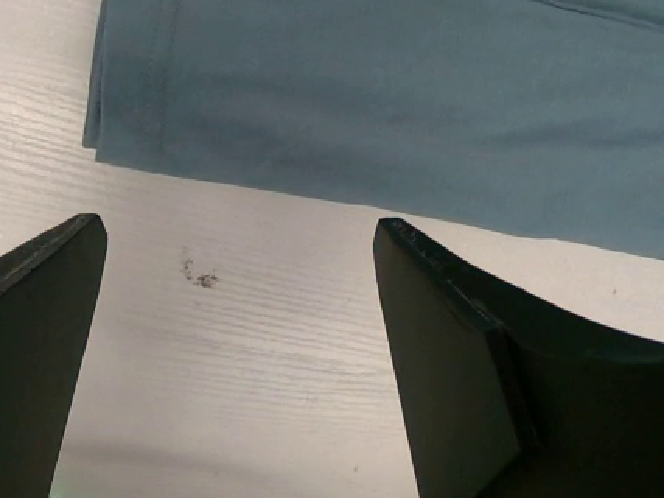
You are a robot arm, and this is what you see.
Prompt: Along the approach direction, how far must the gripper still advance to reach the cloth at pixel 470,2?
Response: 104 millimetres

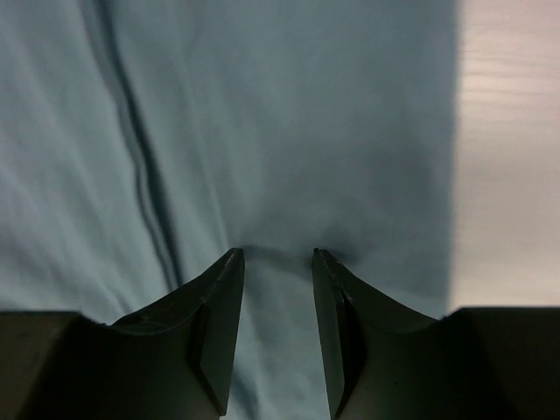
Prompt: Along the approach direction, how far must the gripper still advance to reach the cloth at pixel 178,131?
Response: 38 millimetres

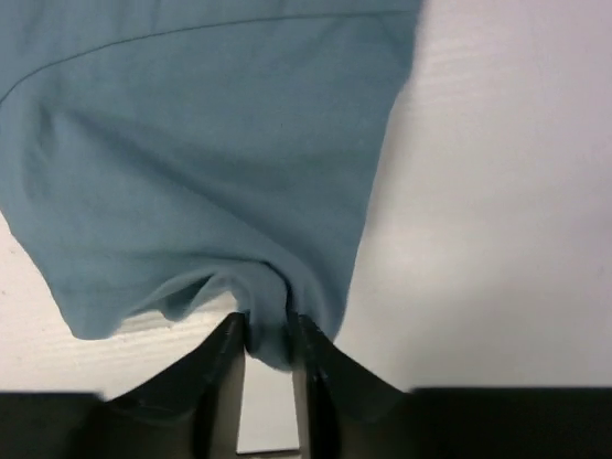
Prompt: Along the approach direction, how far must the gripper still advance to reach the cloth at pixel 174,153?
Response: 100 millimetres

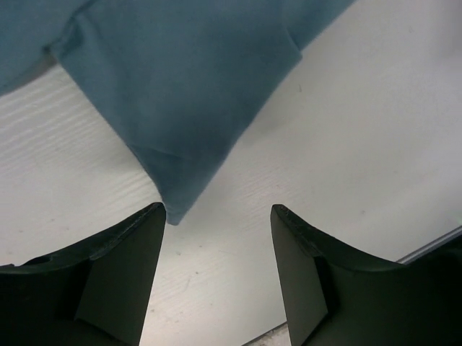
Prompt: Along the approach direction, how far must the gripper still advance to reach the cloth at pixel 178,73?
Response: 48 millimetres

